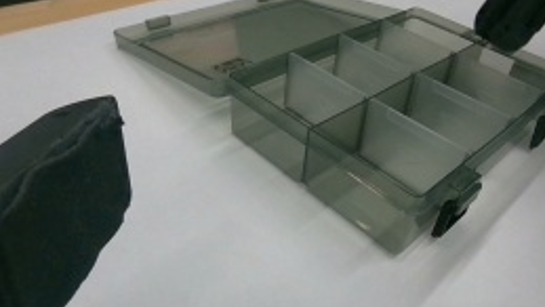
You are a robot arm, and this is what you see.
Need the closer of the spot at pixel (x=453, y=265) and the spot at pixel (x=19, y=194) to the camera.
The spot at pixel (x=19, y=194)
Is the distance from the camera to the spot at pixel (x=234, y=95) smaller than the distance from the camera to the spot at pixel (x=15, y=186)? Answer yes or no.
No
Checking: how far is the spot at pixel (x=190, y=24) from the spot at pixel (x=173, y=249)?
9.4 inches
